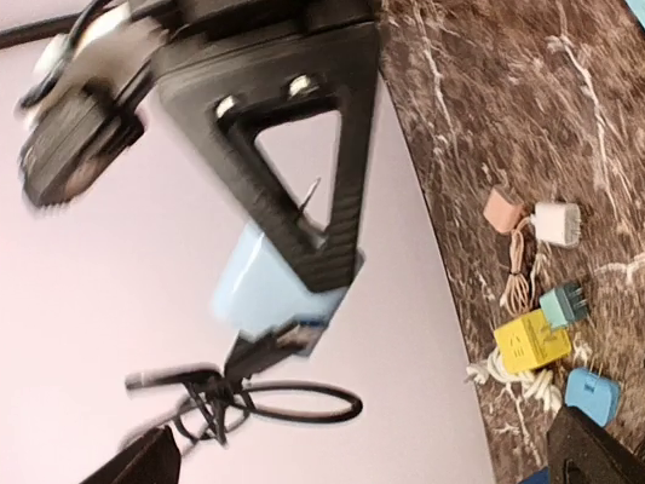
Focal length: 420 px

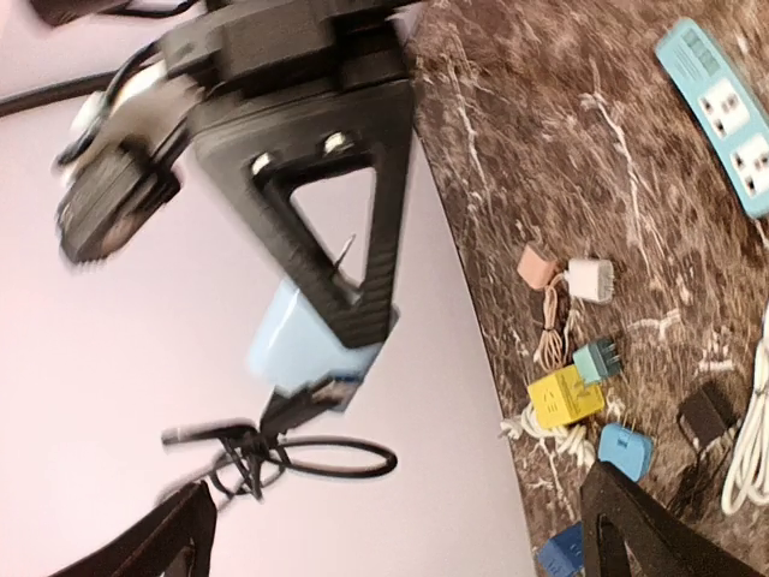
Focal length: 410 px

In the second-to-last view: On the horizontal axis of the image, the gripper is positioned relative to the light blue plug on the left.
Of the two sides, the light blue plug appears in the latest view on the right.
